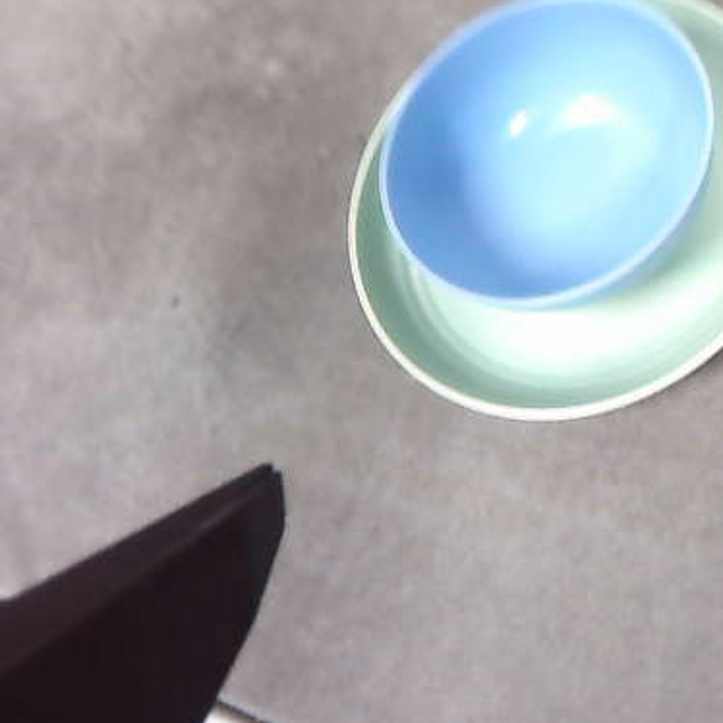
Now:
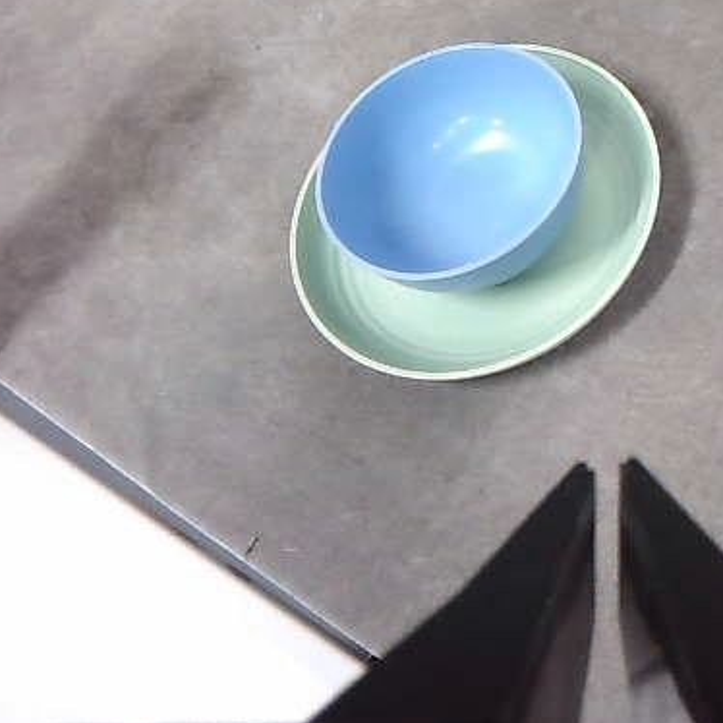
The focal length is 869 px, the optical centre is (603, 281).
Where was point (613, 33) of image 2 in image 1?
out of view
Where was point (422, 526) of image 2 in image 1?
[320, 584]
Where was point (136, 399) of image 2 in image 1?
out of view
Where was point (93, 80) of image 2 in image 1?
out of view
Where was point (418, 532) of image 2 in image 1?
[317, 591]
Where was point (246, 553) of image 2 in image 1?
hidden
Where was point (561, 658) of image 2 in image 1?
on the gripper
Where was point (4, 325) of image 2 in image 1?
out of view
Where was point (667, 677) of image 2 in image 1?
on the gripper
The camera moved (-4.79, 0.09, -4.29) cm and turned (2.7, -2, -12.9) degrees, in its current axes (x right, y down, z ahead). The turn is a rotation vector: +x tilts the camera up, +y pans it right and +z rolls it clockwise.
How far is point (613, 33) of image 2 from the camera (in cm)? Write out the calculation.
Same point in image 1: out of view, so can't triangulate
Depth: about 50.9 cm
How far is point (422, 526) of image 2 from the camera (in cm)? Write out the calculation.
Same point in image 1: (320, 584)
Lens distortion: small
Corrected for the turn = (320, 584) rotated by (-2.7, 2, 12.9) degrees = (284, 558)
Shift in x = 284 - 422 = -138 px
Pixels from centre = 284 - 603 = -319 px
Depth = (focal length * move right - pixels from centre * move ahead) / shift = (869 * (-4.79) - (-319) * (-4.29)) / (-138) = (-4162.51 - 1368.51) / (-138) = -5531.02 / (-138) = 40.1 cm
